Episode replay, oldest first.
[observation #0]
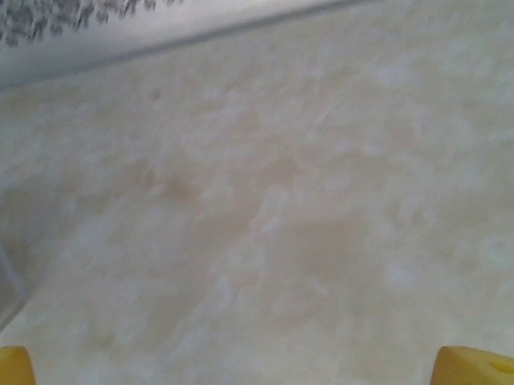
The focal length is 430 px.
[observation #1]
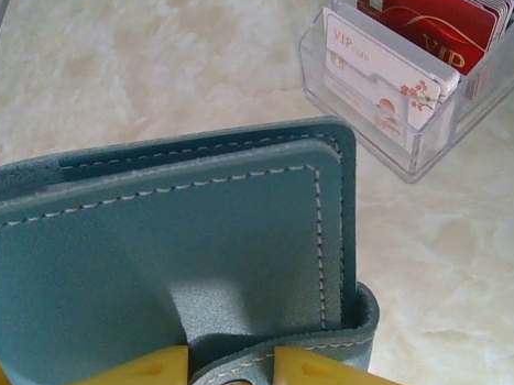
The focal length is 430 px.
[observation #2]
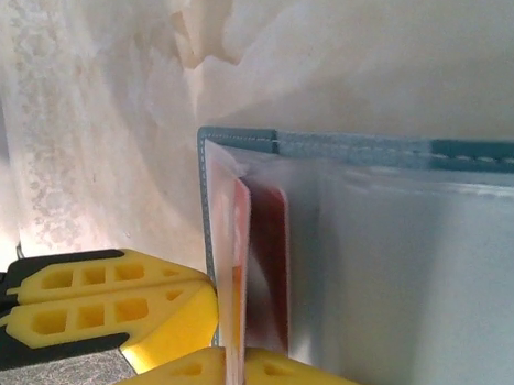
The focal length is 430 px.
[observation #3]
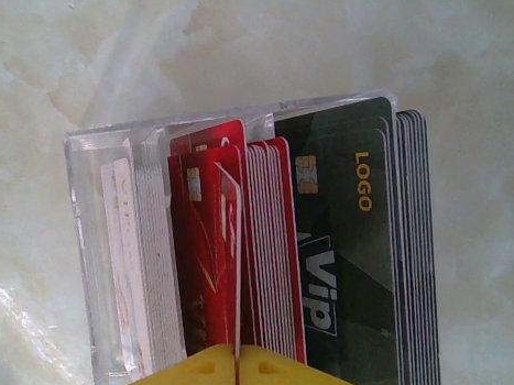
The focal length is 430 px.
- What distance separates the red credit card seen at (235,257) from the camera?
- 10.9 cm.
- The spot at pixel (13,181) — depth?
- 18.3 cm.
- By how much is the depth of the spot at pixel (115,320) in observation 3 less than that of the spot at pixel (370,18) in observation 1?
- 6.7 cm.
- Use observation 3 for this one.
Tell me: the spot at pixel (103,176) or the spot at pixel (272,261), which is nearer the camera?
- The spot at pixel (272,261).
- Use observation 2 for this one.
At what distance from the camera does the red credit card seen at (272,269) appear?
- 11.3 cm.
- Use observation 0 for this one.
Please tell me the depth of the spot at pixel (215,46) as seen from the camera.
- 48.3 cm.
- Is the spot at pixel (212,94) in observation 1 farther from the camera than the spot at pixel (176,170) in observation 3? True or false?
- True.
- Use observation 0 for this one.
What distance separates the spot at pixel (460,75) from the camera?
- 37.7 cm.
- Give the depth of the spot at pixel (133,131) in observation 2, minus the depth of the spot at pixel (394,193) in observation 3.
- 9.7 cm.
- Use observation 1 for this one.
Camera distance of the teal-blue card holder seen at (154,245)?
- 7.2 cm.
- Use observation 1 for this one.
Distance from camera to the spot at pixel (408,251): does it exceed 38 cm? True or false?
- False.
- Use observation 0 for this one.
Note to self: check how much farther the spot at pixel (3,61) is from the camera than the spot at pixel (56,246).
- 17.8 cm.
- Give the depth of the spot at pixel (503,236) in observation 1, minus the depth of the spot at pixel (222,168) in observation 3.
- 11.9 cm.
